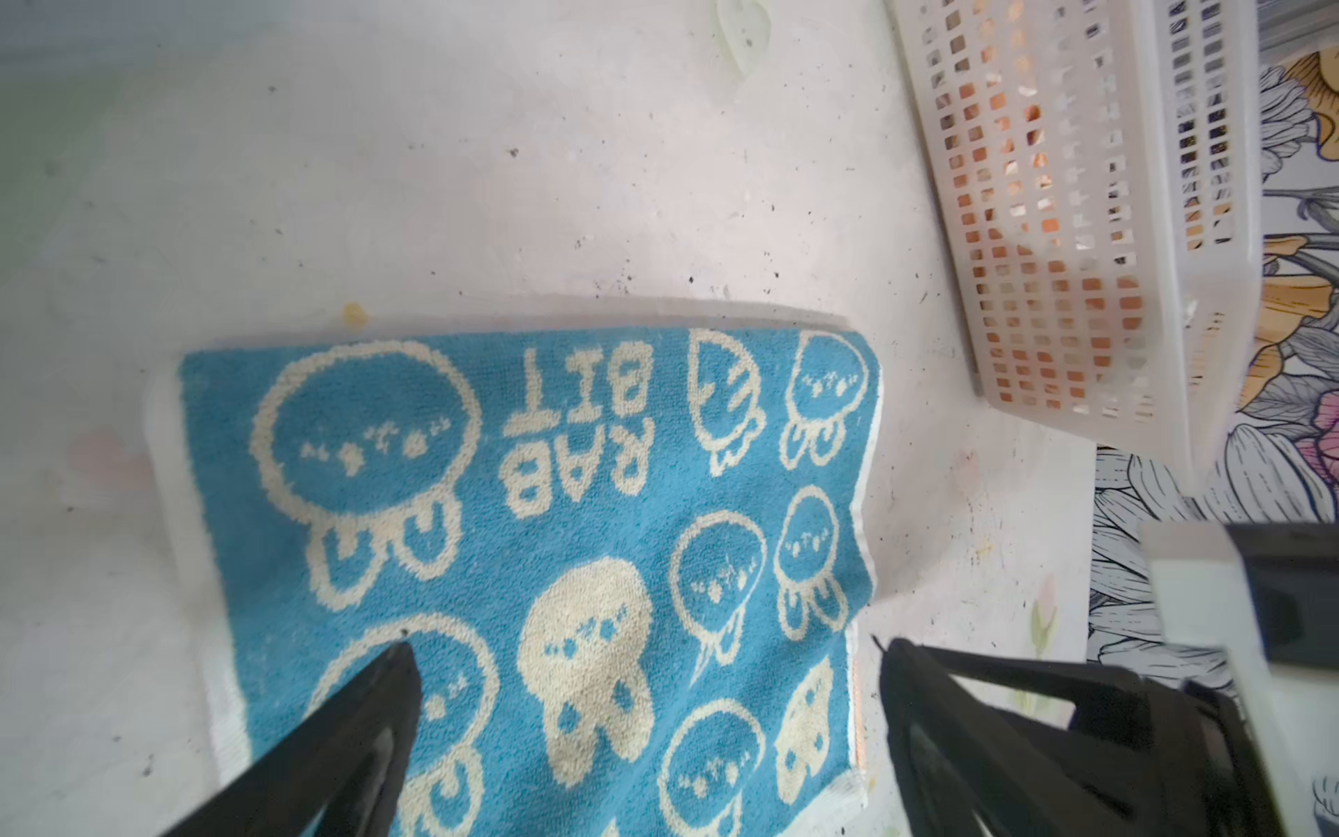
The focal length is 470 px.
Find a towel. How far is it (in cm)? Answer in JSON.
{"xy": [569, 507], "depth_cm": 15.9}
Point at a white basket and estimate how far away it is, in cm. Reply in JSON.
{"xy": [1090, 106], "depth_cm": 20.6}
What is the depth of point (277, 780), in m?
0.062
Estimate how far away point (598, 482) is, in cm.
16.4
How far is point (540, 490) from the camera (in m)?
0.154
